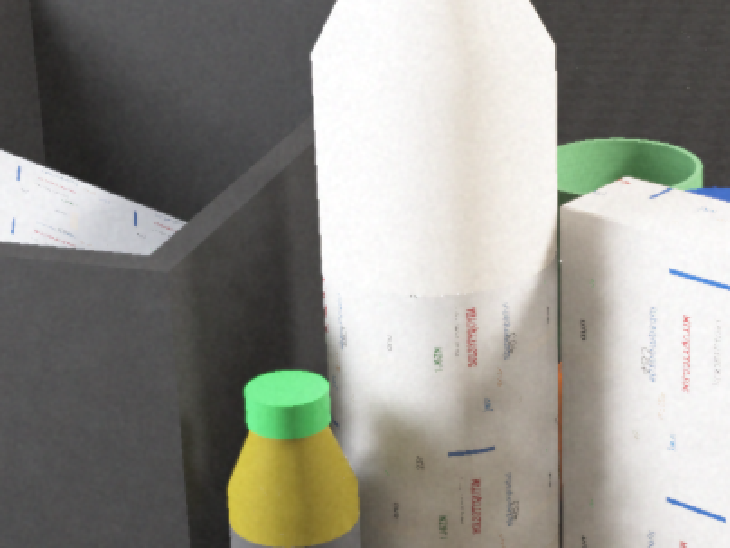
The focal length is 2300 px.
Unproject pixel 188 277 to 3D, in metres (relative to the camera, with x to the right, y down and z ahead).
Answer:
(-0.064, 0.001, 0.832)

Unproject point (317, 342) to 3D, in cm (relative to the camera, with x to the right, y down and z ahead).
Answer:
(-2.0, 2.9, 96.6)

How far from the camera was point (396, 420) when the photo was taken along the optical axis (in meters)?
0.846

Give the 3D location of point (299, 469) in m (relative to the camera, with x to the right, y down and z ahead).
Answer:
(-0.023, 0.069, 0.814)

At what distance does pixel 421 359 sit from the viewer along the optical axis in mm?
834

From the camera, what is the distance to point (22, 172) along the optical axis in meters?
1.102

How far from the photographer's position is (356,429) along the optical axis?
2.823 feet

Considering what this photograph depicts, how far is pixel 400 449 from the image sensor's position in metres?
0.850

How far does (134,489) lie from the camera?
0.855m

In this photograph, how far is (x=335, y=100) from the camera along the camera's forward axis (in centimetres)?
81.5

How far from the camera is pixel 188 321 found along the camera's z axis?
83.6cm

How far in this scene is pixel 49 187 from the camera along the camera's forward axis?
1102 mm
